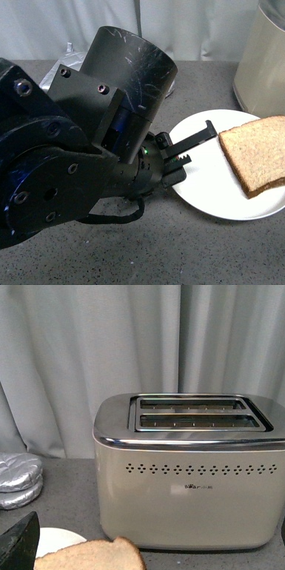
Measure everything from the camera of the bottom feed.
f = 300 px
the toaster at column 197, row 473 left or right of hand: right
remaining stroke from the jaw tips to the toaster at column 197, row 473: 201 millimetres
